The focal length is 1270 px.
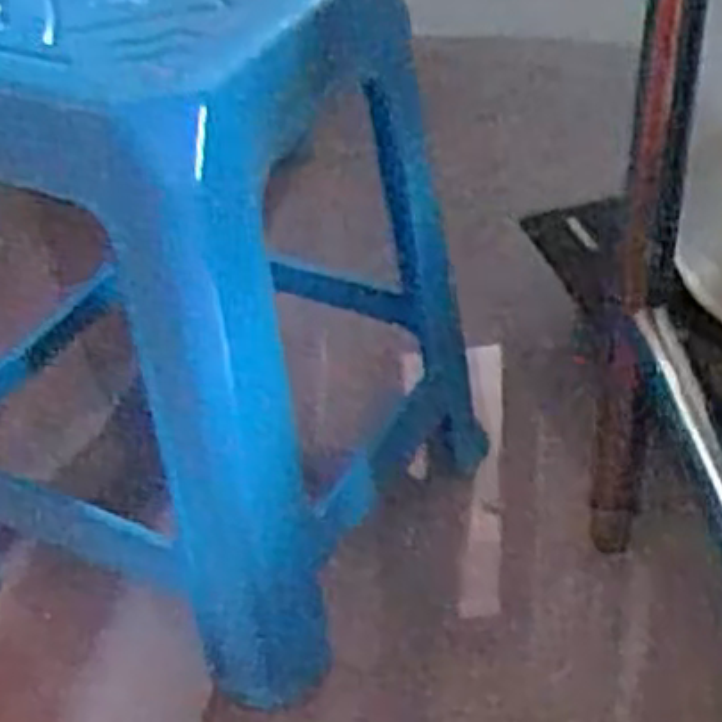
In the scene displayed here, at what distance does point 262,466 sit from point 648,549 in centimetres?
31.5

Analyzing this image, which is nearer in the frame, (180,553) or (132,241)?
(132,241)

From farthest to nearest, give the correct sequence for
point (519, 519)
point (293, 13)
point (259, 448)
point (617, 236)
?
point (617, 236), point (519, 519), point (259, 448), point (293, 13)

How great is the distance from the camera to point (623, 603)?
1013 mm

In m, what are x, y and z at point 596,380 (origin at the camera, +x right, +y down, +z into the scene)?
(0.215, 0.018, 1.182)

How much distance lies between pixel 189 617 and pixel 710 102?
121.1 cm

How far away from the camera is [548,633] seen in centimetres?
102.1

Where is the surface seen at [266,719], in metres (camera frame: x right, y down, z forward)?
(-0.074, 0.282, 0.990)

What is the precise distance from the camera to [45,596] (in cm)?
103.1

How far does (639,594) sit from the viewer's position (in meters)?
1.01

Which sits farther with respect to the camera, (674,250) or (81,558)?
(674,250)

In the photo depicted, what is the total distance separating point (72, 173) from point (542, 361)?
0.55 meters

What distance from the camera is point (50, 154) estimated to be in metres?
0.84

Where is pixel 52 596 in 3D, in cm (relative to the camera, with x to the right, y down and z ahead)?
(-25.4, 19.4, 103.0)

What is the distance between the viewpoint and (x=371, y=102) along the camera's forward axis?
893 millimetres

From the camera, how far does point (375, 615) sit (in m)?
1.06

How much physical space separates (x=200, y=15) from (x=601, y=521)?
1.697ft

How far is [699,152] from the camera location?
1.16m

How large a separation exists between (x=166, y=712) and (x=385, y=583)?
213 millimetres

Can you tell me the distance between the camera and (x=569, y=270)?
1255mm

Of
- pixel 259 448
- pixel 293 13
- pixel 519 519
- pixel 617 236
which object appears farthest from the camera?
pixel 617 236

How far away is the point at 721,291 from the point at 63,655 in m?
0.63

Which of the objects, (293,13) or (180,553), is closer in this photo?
(293,13)
